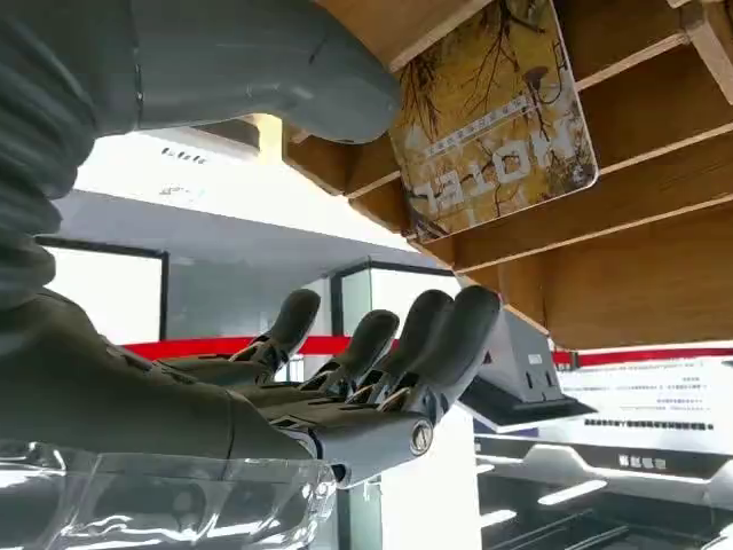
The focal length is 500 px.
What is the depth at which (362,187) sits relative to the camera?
0.519 ft

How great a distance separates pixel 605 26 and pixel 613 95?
23mm

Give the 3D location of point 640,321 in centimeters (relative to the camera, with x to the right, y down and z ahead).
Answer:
(10.3, 1.7, 17.9)

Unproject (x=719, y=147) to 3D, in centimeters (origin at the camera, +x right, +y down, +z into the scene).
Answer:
(8.9, -3.2, 12.0)

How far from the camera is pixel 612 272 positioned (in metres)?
0.192

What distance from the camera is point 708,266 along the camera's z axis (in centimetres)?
16.6

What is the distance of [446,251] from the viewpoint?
0.598 ft

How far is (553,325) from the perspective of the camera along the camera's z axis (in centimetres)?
20.8

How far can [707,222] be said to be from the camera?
0.557ft

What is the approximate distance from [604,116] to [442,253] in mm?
76

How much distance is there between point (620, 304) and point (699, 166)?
0.076m

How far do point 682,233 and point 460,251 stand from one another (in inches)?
3.20

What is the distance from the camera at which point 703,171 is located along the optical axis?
121mm

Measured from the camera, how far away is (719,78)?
3.66 inches

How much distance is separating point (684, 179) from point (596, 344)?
85 mm

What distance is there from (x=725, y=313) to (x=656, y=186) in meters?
0.063

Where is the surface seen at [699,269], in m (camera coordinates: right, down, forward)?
(0.117, -0.002, 0.168)

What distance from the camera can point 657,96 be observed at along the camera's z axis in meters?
0.110
